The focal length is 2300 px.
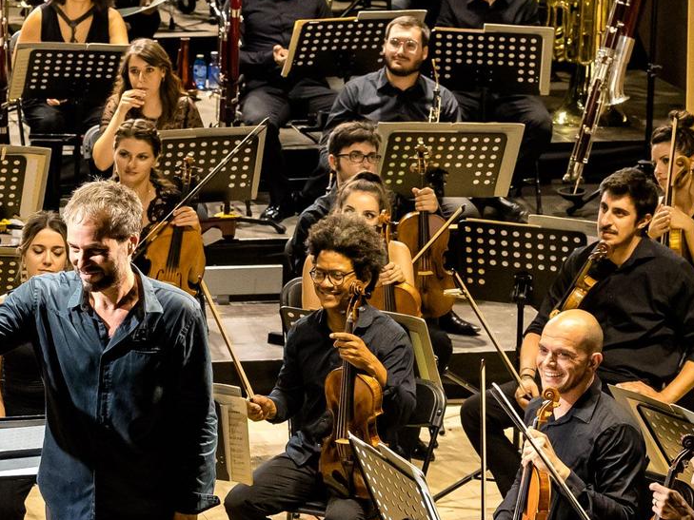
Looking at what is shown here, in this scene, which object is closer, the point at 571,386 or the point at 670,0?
the point at 571,386

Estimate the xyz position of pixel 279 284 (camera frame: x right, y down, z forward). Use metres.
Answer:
(-0.28, 0.10, 9.57)

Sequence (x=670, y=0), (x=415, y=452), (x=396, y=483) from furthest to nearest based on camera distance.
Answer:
(x=670, y=0) → (x=415, y=452) → (x=396, y=483)

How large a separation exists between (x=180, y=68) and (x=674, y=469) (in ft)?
16.1

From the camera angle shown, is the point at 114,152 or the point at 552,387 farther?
the point at 114,152

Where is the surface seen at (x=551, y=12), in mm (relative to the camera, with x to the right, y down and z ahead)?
(1060, -1288, 12101)

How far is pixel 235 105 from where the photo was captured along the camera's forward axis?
9.83 metres

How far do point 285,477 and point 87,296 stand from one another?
5.63 feet

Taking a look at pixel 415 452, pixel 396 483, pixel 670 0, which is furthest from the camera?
pixel 670 0

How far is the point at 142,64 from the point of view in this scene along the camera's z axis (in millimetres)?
8477

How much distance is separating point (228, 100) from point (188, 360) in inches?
181

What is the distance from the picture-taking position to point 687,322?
742 centimetres

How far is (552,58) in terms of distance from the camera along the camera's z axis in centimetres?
1101

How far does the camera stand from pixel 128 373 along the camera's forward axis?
17.1 ft

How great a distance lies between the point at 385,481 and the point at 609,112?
6.42m

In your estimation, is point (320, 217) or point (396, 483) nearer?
point (396, 483)

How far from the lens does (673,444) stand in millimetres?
6464

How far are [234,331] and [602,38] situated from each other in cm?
223

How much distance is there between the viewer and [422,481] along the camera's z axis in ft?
17.5

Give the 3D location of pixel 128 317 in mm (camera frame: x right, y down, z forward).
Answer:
(-497, 131, 5235)

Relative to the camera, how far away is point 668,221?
25.3 feet

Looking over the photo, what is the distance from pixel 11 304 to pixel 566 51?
7.12m

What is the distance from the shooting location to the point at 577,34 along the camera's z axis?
12.0 metres
